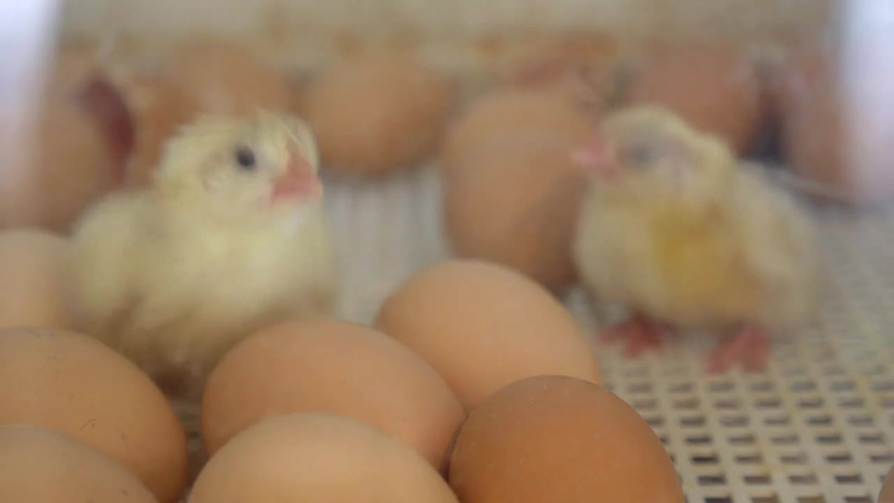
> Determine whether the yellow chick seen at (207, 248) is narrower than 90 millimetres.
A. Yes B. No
A
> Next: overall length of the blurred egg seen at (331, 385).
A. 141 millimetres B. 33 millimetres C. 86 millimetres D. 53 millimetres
D
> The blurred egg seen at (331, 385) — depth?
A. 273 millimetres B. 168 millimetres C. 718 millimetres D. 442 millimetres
A
